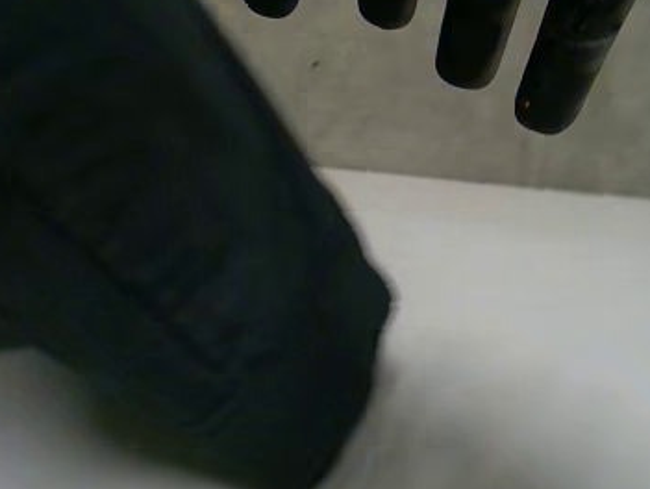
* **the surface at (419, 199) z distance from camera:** 624 millimetres
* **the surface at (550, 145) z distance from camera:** 640 millimetres
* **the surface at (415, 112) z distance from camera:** 683 millimetres
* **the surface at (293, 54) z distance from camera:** 721 millimetres
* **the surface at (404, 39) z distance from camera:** 671 millimetres
